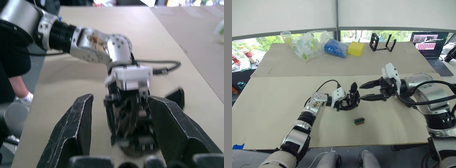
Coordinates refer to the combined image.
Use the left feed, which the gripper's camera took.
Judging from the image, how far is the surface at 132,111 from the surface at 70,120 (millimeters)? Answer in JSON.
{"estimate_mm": 104}

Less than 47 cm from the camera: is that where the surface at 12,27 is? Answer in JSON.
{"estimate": true}

